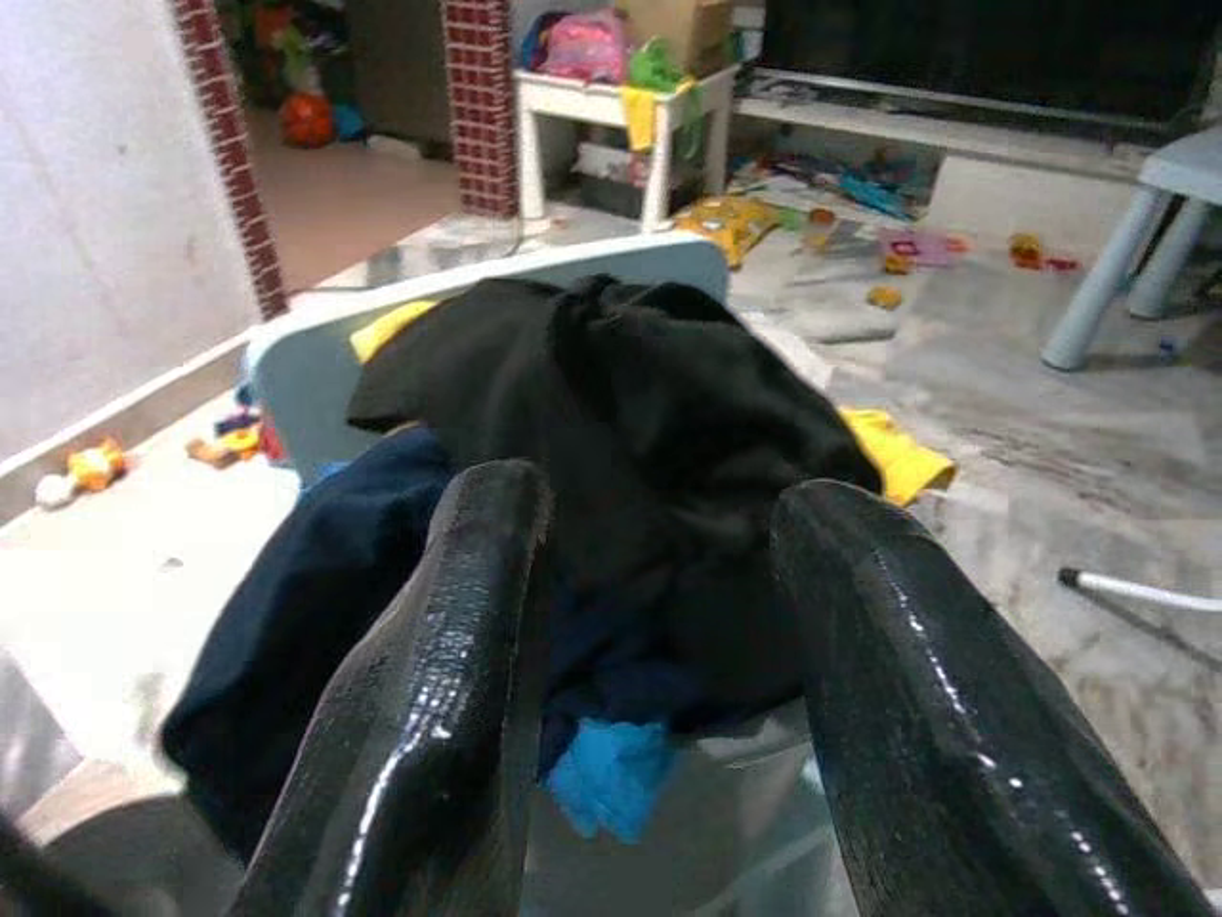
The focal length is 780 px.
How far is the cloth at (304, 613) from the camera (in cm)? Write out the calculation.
True size ≈ 15.5 cm
Edge pixels: (195, 804), (409, 431)
Apparent size = √((409 − 195)² + (804 − 431)²) = 430 px
Depth = focal length × true size / apparent size = 780 × 15.5 / 430 = 28.1 cm
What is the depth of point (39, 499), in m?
1.195
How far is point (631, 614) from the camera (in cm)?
27.7
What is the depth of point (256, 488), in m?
1.249
